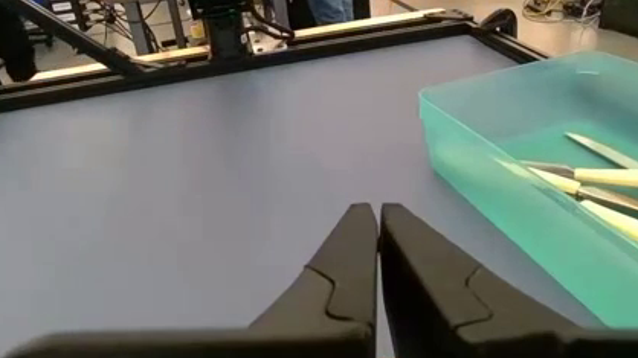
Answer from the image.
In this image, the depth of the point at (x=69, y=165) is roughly twenty-one inches.
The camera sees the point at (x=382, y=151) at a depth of eighteen inches.
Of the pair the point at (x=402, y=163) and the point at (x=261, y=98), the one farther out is the point at (x=261, y=98).
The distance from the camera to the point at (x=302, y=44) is twenty-nine inches.
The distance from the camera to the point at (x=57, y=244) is sixteen inches.
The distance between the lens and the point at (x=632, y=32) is one hundred fifteen inches.
